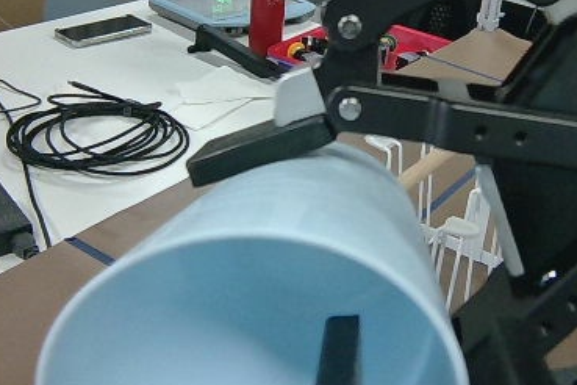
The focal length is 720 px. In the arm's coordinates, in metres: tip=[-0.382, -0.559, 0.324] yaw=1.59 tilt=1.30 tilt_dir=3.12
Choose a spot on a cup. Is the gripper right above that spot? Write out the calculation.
Cup: pixel (199, 329)
Where the gripper would land: below the picture
Offset right in the picture ≈ -0.059 m
Offset up in the picture ≈ 0.033 m
Picture right, in the arm's axes = (cos(yaw), sin(yaw)) = (cos(1.59), sin(1.59)) = (-0.019, 1.000)
Picture up, in the arm's axes = (-sin(yaw), cos(yaw)) = (-1.000, -0.019)
Move = offset right × picture right + offset up × picture up = -0.059 × (-0.019, 1.000) + 0.033 × (-1.000, -0.019) = (-0.032, -0.060) m
Target = tip + move = (-0.382, -0.559) + (-0.032, -0.060) = (-0.414, -0.619) m
Length of the move = √((-0.032)² + (-0.060)²) = 0.068 m
Lined up (within 0.02 m)? 0.068 ≥ 0.02, so no
